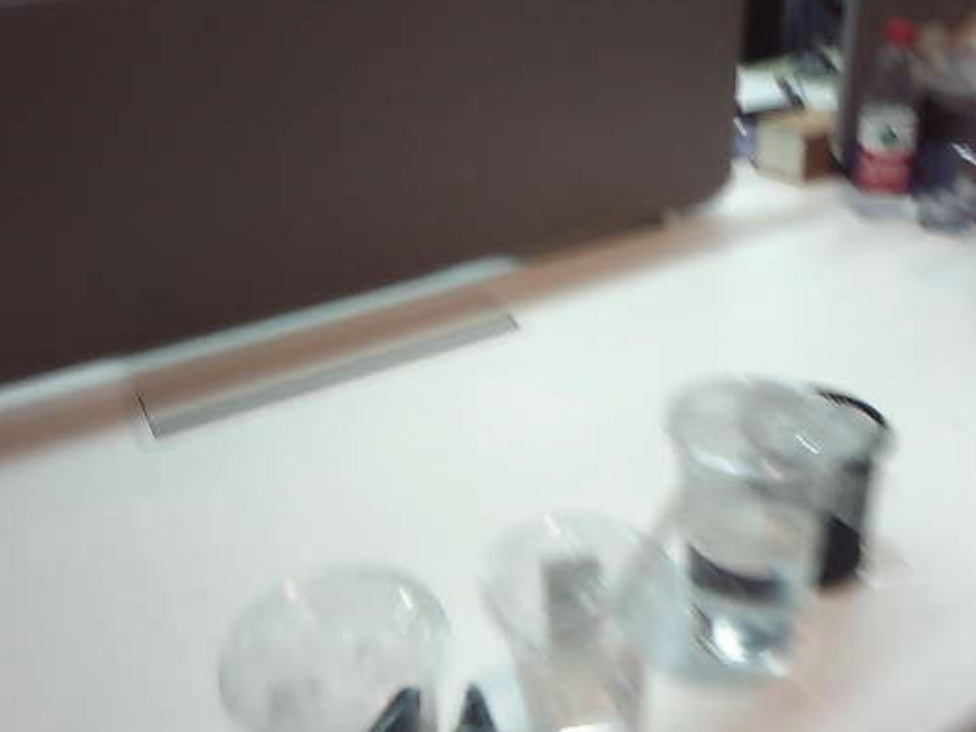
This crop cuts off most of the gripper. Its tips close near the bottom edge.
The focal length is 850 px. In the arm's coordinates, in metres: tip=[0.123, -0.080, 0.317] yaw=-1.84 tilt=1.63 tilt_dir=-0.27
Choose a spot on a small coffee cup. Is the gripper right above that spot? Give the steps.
Small coffee cup: at (566, 680)
Where the gripper would land: below the picture
Offset right in the picture ≈ 0.008 m
Offset up in the picture ≈ 0.227 m
Picture right, in the arm's axes = (cos(yaw), sin(yaw)) = (cos(-1.84), sin(-1.84)) = (-0.266, -0.964)
Picture up, in the arm's axes = (-sin(yaw), cos(yaw)) = (0.964, -0.266)
Move = offset right * picture right + offset up * picture up = 0.008 * (-0.266, -0.964) + 0.227 * (0.964, -0.266) = (0.217, -0.068) m
Target = tip + move = (0.123, -0.080) + (0.217, -0.068) = (0.340, -0.148) m
Length of the move = sqrt(0.217^2 + (-0.068)^2) = 0.227 m
Lined up (within 0.02 m)? 0.227 >= 0.02, so no
